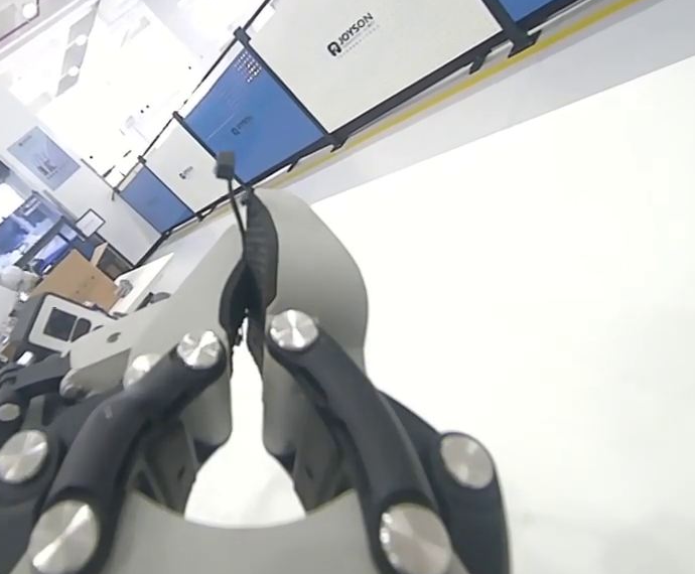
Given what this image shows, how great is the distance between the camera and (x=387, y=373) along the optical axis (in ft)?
1.173

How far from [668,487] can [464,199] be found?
284 mm

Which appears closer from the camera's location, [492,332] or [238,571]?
[238,571]

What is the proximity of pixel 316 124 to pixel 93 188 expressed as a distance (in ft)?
7.873

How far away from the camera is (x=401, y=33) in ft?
7.878

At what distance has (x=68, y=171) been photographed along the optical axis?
3.840 m

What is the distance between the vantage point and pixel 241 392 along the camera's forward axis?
0.474 meters

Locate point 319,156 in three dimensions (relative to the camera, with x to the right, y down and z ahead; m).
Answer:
(-0.194, -0.978, 3.280)

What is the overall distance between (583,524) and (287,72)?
10.284ft

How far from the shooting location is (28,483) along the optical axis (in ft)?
0.214

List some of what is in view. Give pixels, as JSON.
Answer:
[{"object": "zip tie", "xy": [233, 175]}]

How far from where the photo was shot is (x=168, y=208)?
4268mm

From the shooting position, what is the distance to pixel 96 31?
5.315m

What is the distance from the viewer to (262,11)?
8.642 feet

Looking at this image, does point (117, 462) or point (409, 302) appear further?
point (409, 302)

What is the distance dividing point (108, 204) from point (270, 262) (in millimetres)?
4653

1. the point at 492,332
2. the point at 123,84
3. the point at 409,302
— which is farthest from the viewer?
the point at 123,84

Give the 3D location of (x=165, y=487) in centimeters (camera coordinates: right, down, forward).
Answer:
(-3.3, 3.6, 8.1)
